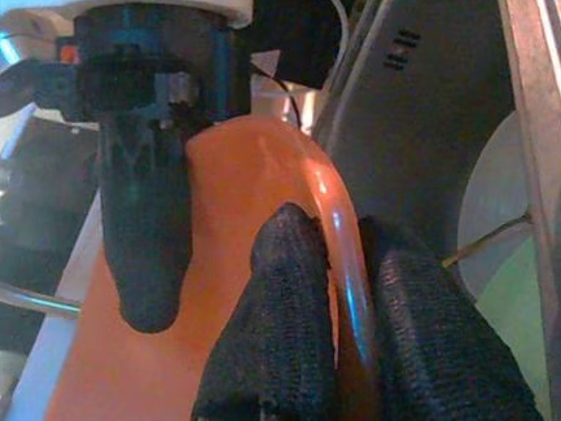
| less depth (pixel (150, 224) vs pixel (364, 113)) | pixel (150, 224) |
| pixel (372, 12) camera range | 0.455 m |
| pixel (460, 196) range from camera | 0.516 m |
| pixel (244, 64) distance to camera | 0.179 m |
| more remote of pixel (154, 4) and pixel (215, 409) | pixel (154, 4) |
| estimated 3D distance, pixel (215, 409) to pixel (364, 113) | 0.472 m |
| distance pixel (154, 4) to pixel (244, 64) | 0.039 m |
